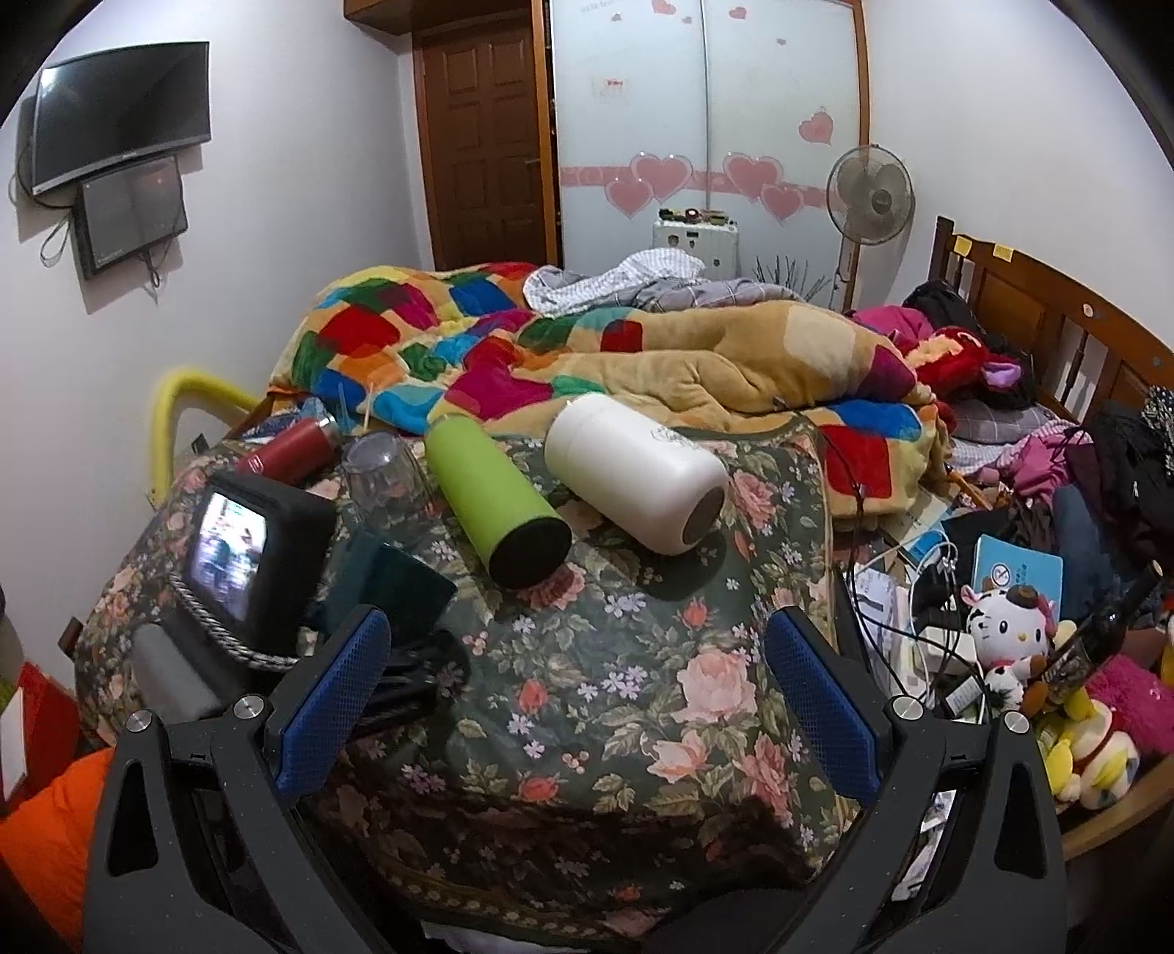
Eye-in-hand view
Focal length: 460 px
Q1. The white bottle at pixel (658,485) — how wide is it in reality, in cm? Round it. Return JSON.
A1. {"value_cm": 8}

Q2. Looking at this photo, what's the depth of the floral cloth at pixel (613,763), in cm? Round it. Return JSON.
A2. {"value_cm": 23}

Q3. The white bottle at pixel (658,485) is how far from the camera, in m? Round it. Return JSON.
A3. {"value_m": 0.30}

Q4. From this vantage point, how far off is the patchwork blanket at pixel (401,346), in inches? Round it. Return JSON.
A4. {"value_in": 33}

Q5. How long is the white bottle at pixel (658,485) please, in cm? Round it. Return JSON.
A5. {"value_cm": 14}

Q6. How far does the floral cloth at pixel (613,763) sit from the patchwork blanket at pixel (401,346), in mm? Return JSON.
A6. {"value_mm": 835}

